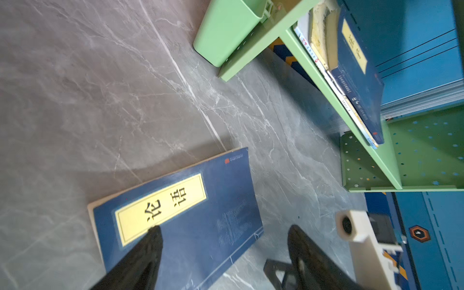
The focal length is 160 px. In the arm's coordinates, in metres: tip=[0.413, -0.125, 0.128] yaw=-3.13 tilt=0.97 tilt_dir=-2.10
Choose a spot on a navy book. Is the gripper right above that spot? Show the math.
Navy book: pixel (351, 68)
Going straight down, the gripper lands at: (166, 221)
Offset right in the image ≈ 0.210 m
Offset up in the image ≈ 0.194 m
Image right, in the arm's axes = (cos(yaw), sin(yaw)) = (cos(-3.13), sin(-3.13)) = (-1.000, -0.012)
Image up, in the arm's axes = (-sin(yaw), cos(yaw)) = (0.012, -1.000)
Move = offset right × image right + offset up × image up = 0.210 × (-1.000, -0.012) + 0.194 × (0.012, -1.000) = (-0.208, -0.197) m
New position = tip + move = (0.413, -0.125) + (-0.208, -0.197) = (0.205, -0.322) m
Distance to move = √((-0.208)² + (-0.197)²) = 0.286 m
Lined up (within 0.02 m)? 0.286 ≥ 0.02, so no
